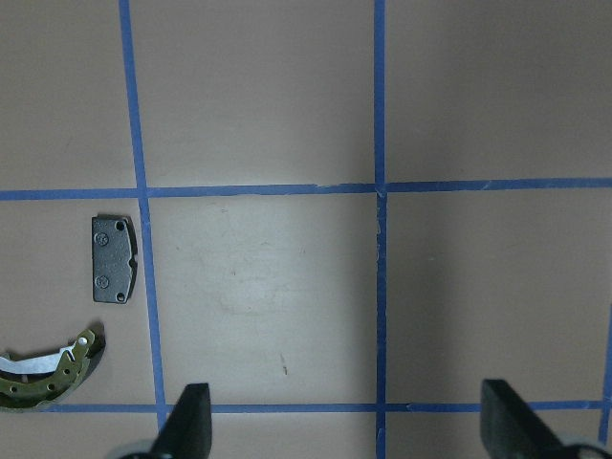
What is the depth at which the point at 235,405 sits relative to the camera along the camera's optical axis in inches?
19.17

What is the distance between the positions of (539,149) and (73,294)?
49.6 centimetres

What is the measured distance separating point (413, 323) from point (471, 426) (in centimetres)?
13.5

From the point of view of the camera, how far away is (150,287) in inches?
18.29

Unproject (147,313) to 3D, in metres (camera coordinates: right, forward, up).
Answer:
(-0.170, 0.470, -0.087)

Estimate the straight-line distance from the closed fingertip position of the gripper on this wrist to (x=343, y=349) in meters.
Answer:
0.320

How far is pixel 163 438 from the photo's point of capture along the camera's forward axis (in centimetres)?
11.2

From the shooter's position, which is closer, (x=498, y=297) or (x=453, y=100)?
(x=453, y=100)

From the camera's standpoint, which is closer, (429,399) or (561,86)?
(561,86)

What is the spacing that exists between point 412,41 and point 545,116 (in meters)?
0.146

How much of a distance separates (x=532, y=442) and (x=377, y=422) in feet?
1.331

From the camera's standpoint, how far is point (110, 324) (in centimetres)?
47.3

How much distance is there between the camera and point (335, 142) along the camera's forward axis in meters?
0.434

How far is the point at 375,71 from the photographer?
421mm

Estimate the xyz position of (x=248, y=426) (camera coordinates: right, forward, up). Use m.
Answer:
(-0.067, 0.490, -0.215)

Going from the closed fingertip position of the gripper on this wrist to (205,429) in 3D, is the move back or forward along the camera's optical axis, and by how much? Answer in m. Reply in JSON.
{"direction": "back", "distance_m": 0.023}

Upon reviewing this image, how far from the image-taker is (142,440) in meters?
0.497

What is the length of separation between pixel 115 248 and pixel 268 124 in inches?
7.79

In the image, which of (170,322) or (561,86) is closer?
(561,86)

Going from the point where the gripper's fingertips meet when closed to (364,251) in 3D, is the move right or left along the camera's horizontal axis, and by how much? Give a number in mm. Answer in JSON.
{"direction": "right", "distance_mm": 45}

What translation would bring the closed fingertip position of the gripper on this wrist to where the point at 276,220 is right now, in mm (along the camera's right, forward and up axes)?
(-45, 289, 68)

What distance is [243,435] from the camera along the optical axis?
49.2 cm

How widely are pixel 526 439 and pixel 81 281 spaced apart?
45.9 cm

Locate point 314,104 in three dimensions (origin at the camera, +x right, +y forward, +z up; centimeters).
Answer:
(0.5, 42.8, 12.2)

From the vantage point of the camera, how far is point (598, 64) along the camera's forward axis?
415 millimetres
